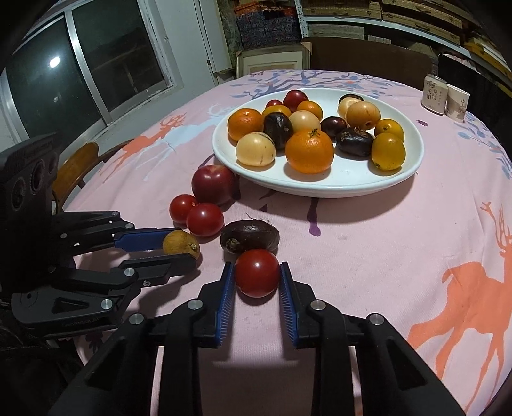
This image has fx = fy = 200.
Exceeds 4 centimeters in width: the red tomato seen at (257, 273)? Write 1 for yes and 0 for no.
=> 0
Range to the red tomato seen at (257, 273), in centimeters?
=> 10.9
